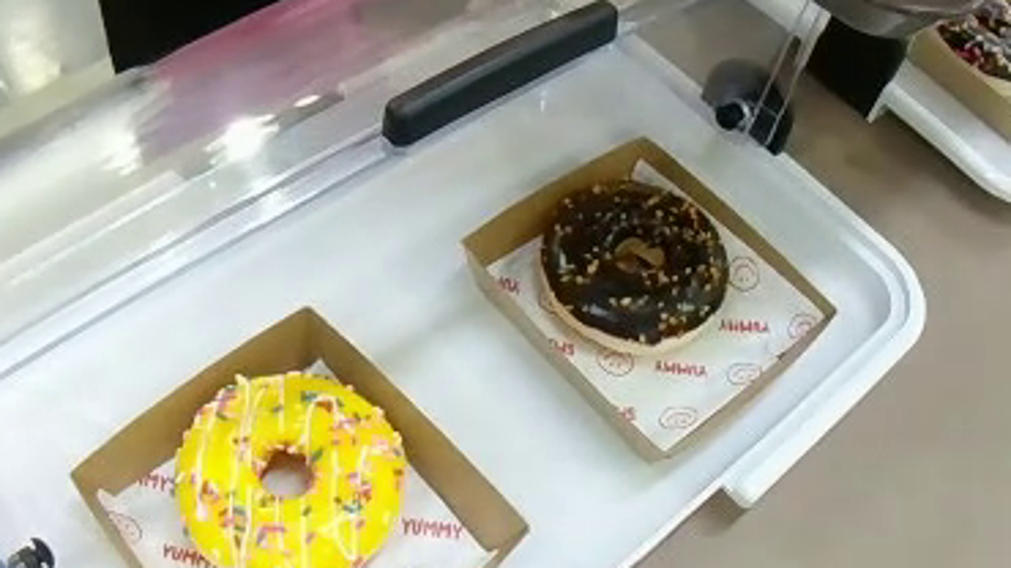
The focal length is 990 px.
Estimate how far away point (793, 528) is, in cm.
44.7
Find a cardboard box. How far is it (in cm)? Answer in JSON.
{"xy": [523, 222], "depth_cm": 48.6}
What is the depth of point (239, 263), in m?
0.482
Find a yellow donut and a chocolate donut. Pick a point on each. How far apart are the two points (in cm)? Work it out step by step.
Yellow donut: at (274, 539), depth ~ 37.8 cm
Chocolate donut: at (632, 263), depth ~ 47.6 cm
Gap across the image ~ 19.1 cm
Depth gap = 47.6 - 37.8 = 9.8 cm
Straight-line distance = sqrt(gap across the image**2 + depth gap**2) = sqrt(19.1**2 + 9.8**2) = 21.5 cm
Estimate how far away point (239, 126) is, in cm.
29.2
